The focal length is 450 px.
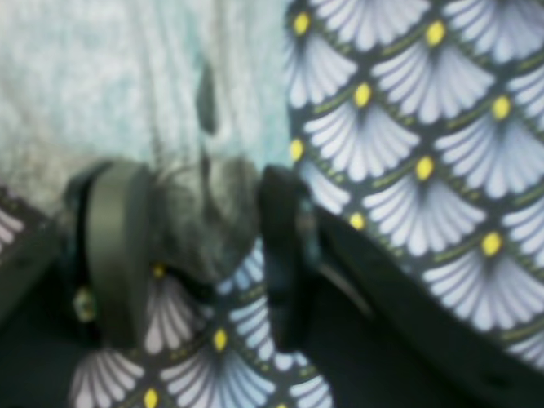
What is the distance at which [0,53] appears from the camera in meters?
0.11

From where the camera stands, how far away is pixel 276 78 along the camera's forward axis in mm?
118

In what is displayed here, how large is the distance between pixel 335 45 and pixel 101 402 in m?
0.13

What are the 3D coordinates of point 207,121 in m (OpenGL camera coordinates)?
(-0.016, 0.021, -0.111)

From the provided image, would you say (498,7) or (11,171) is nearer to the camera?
(11,171)

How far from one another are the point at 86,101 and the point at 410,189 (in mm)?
95

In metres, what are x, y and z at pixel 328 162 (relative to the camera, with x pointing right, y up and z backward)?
(0.016, 0.012, -0.137)

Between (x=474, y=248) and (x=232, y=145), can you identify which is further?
(x=474, y=248)

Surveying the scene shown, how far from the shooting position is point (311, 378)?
133 millimetres

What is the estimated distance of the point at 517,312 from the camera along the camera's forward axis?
0.460 ft

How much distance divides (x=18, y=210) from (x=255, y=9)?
3.32 inches

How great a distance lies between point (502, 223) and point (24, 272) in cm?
13.0

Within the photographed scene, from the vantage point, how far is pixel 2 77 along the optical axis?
4.18 inches

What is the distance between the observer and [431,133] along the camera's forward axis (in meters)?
0.14

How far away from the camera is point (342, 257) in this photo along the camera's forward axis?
0.08 meters

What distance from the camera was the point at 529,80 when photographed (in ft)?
0.48

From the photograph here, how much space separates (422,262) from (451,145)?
35mm

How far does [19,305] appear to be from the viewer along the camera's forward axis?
64 mm

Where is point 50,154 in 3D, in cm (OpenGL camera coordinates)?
(-5.6, 1.3, -10.6)

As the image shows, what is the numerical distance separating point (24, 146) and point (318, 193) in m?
0.08
